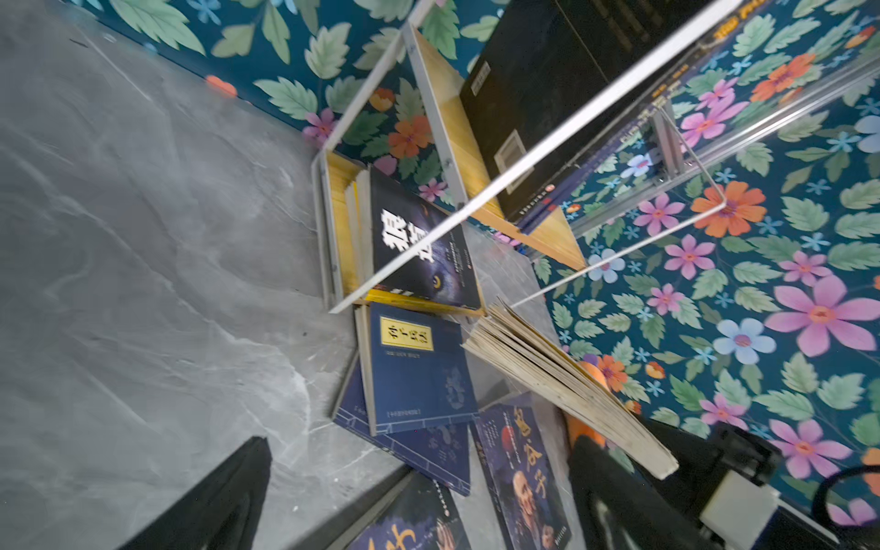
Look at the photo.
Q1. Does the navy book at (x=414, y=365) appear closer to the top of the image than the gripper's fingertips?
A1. yes

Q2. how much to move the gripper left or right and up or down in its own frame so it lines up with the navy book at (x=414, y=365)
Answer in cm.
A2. left by 1 cm / down by 17 cm

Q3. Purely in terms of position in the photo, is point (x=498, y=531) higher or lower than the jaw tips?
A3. lower

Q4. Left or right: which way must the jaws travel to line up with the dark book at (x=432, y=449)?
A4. right

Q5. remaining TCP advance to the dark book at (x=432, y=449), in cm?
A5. ~17 cm

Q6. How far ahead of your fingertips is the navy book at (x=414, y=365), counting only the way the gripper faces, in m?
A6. ~0.23 m

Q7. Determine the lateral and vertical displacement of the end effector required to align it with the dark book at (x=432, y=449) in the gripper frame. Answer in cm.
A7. right by 1 cm / down by 23 cm

